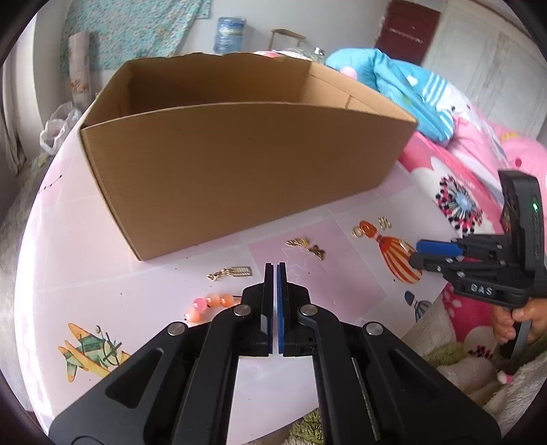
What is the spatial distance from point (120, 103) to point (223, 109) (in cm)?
16.2

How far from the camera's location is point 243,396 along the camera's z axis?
96 mm

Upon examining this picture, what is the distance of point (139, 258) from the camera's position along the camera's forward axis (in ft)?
0.438

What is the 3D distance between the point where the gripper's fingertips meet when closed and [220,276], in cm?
4.5

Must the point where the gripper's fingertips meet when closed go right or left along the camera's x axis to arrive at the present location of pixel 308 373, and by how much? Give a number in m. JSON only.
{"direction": "right", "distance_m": 0.023}

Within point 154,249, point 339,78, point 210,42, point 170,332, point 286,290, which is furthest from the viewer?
point 210,42

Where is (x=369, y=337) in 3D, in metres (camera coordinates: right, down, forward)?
(0.033, 0.042, 0.060)

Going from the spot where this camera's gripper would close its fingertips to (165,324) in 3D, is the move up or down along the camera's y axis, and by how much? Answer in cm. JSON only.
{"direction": "down", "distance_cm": 3.7}

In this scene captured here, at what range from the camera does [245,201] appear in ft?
0.481

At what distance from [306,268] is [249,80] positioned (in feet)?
0.912

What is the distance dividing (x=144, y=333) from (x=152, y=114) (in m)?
0.131

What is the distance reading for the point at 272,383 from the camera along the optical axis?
106 millimetres

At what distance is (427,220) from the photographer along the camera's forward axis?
0.252 metres

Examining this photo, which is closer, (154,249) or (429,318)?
(154,249)

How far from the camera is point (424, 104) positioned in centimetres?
43.2

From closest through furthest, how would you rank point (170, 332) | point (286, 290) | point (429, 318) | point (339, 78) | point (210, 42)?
point (170, 332)
point (286, 290)
point (429, 318)
point (339, 78)
point (210, 42)

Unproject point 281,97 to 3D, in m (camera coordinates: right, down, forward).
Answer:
(0.011, -0.208, 0.322)

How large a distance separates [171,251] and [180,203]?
2.11 inches

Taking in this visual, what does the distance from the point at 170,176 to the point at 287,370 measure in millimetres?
139

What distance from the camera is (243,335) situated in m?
0.070

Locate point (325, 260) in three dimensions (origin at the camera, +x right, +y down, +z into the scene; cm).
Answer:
(4.4, 3.7, 17.7)

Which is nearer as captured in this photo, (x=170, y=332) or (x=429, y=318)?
(x=170, y=332)

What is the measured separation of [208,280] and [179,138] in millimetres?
102

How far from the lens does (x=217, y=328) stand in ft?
0.219

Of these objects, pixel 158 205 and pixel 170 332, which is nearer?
pixel 170 332

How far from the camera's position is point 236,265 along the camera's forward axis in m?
0.157

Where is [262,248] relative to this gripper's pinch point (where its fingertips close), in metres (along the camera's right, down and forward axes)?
(-0.010, -0.009, 0.041)
